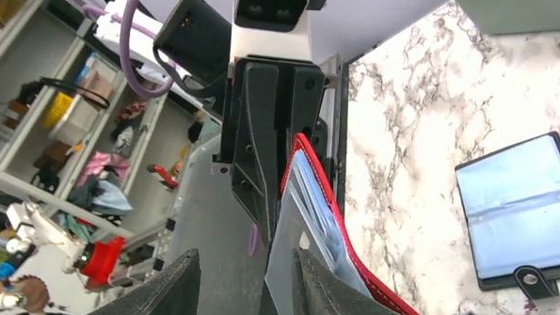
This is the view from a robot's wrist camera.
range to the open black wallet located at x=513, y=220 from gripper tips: 33.8 cm
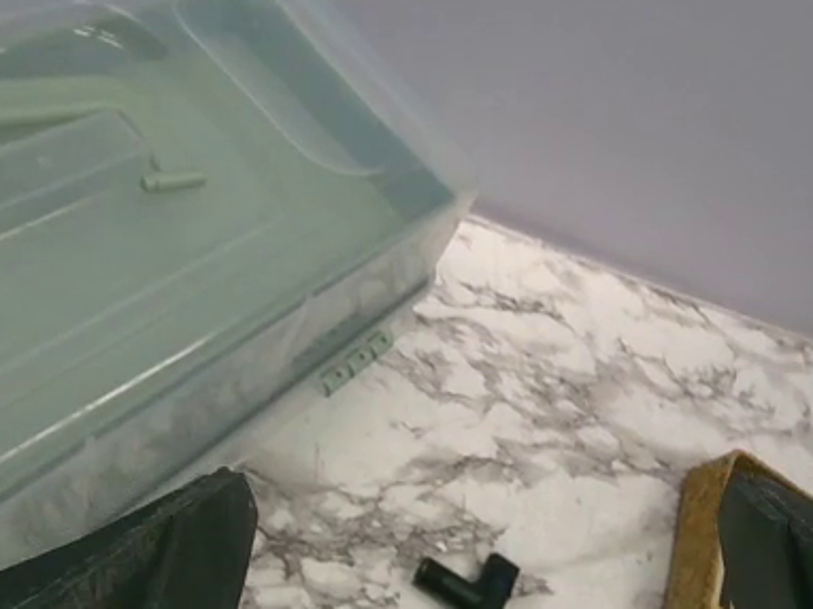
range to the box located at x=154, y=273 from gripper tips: 22.6 cm
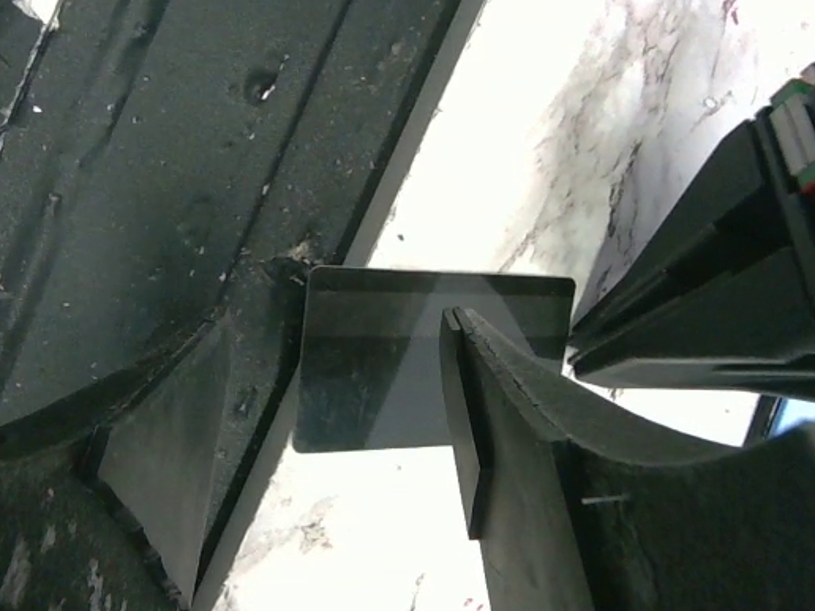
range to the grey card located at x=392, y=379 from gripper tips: 3.7 cm
